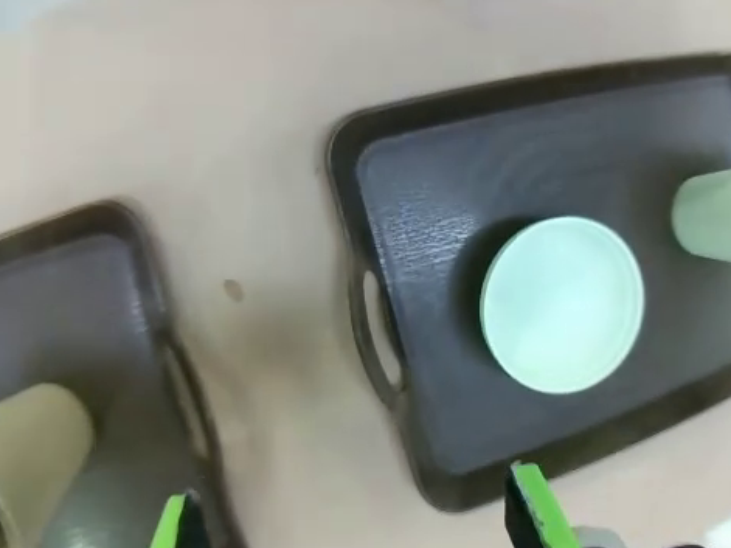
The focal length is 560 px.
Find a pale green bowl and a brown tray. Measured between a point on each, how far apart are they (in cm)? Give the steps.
Pale green bowl: at (564, 291), depth ≈ 35.8 cm
Brown tray: at (56, 301), depth ≈ 34.1 cm
Gap in the image plane ≈ 34.6 cm
Depth gap = 35.8 − 34.1 = 1.7 cm
Distance = √(gap in the image plane² + depth gap²) = √(34.6² + 1.7²) = 34.6 cm
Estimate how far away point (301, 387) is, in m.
0.383
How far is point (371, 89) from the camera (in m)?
0.370
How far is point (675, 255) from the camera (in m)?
0.422
